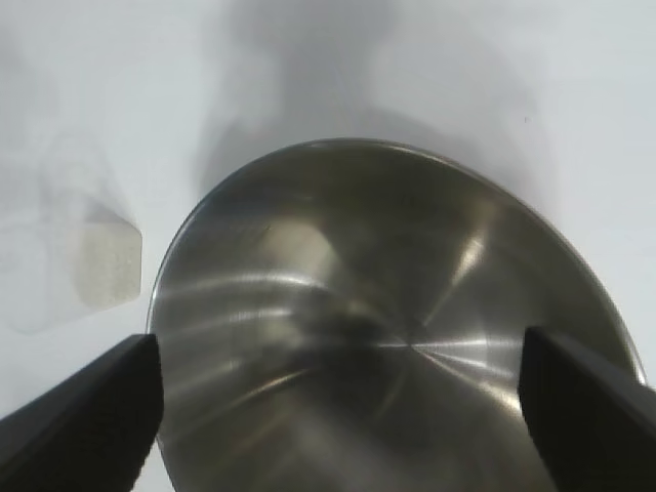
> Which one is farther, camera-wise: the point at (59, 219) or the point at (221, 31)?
point at (59, 219)
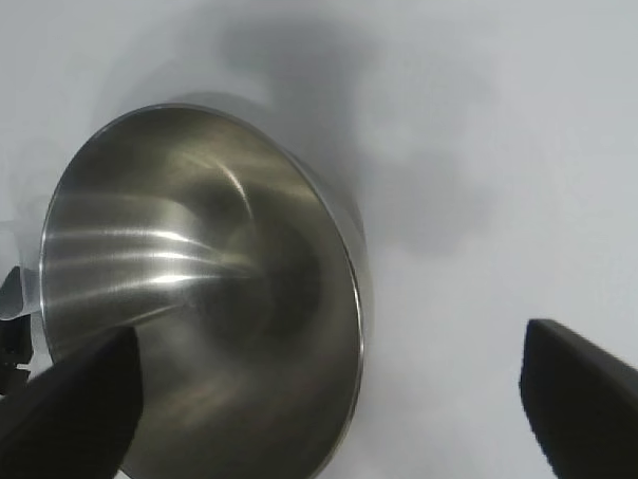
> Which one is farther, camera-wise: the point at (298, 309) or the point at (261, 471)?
point at (298, 309)
